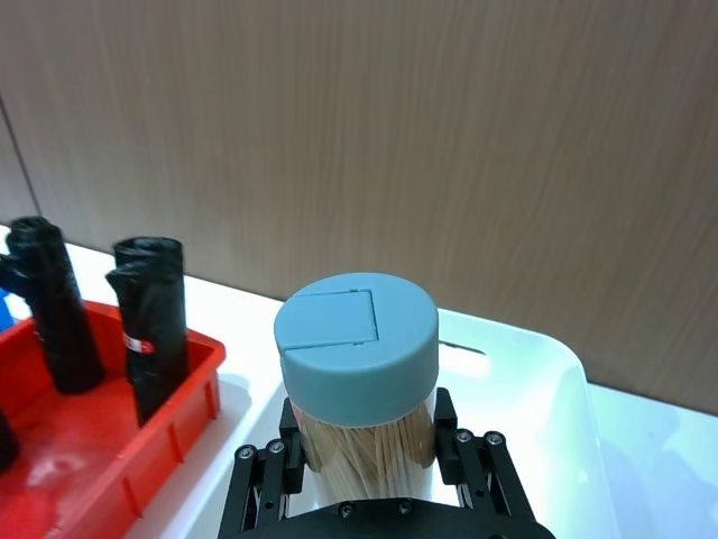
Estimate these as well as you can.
**What depth would a depth sensor at the camera report for point (678, 78) in cm?**
31.6 centimeters.

**is point (519, 117) further away than 20 centimeters from cam
Reply YES or NO.**
YES.

**Point (106, 240) and point (323, 328): which is further from the camera?**
Point (106, 240).

